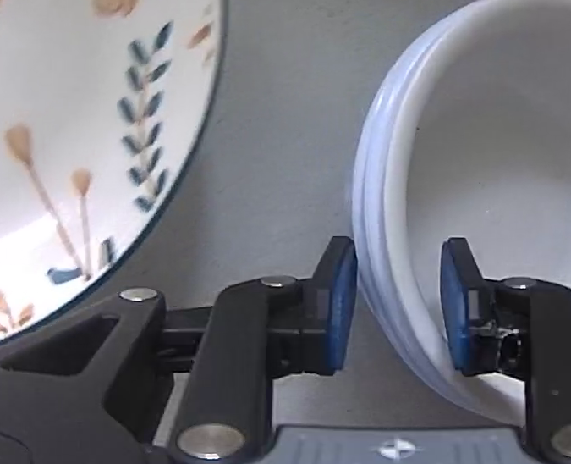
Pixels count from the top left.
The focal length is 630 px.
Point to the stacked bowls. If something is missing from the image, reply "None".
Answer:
(535, 151)
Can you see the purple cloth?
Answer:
no
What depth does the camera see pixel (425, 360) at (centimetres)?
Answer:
13.4 cm
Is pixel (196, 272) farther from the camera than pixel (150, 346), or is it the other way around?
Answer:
pixel (196, 272)
